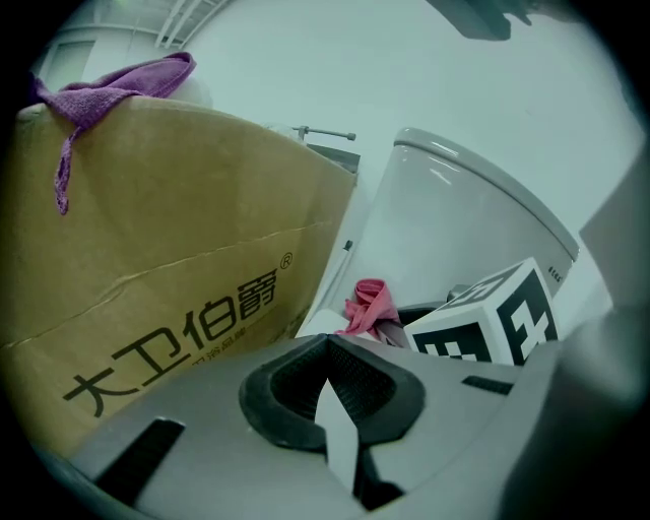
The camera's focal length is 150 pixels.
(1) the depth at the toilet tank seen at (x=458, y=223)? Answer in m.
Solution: 0.155
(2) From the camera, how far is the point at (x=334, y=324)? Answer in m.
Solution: 0.219
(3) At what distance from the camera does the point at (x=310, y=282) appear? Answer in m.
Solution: 0.439
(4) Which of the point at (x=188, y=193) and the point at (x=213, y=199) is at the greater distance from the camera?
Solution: point at (x=213, y=199)
